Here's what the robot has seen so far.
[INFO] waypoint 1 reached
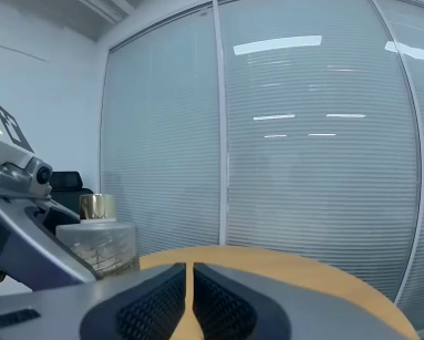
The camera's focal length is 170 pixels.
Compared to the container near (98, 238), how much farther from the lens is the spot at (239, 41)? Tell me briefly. Approximately 81.1 cm.
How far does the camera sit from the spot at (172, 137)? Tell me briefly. Depth: 102.0 cm.
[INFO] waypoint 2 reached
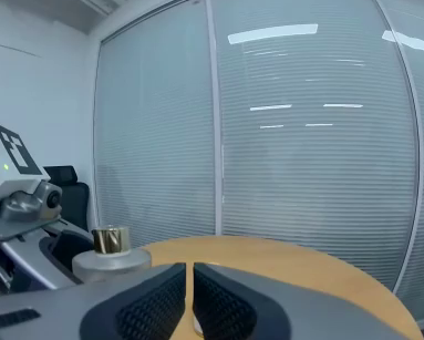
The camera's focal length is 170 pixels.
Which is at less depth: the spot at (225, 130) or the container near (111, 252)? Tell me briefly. Going with the container near (111, 252).
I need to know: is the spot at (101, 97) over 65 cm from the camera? yes
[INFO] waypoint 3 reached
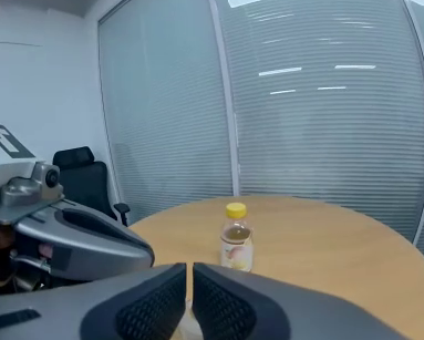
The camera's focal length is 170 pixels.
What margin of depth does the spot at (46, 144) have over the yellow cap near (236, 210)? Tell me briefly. Around 64.4 cm deeper.
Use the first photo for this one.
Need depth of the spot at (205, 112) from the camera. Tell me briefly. Estimated at 95.6 cm.
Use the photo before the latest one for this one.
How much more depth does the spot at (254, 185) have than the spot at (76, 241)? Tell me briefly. Something like 71.5 cm.
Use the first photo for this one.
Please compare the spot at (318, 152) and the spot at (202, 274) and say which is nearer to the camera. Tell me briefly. The spot at (202, 274), by the look of it.
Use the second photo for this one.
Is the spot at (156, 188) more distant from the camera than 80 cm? yes
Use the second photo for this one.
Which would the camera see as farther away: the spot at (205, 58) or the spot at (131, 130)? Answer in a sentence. The spot at (131, 130) is more distant.
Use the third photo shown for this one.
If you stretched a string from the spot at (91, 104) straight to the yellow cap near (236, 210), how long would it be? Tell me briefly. 167.6 cm or so.
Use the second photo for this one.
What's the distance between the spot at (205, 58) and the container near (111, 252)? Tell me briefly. Estimated: 108.5 cm.
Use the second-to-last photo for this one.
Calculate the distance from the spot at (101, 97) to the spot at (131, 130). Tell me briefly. Estimated: 51.5 cm.
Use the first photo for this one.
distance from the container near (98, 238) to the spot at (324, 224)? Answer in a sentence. The distance is about 92.9 cm.
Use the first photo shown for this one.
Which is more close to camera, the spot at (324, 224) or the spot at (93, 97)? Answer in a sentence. The spot at (324, 224) is closest.
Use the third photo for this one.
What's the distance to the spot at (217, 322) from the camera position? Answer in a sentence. It's 6.8 cm away.
